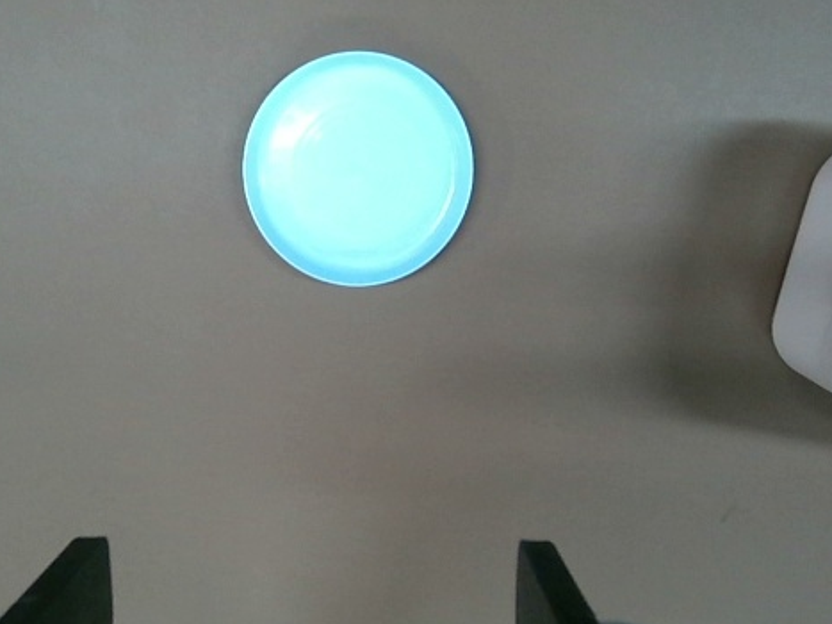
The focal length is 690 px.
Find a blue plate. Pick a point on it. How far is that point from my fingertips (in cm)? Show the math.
Where the fingertips would meet: at (313, 579), depth: about 16.4 cm
Blue plate: at (357, 150), depth: about 56.2 cm
Forward = object depth - fingertip depth = 56.2 - 16.4 = 39.8 cm
Right of the fingertips: about 1.1 cm
Down from the fingertips: about -19.8 cm
Total distance = sqrt(forward^2 + right^2 + down^2) = sqrt(39.8^2 + 1.1^2 + (-19.8)^2) = 44.5 cm
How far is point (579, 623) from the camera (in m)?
0.116
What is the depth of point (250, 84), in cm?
56.0
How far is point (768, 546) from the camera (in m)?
0.618
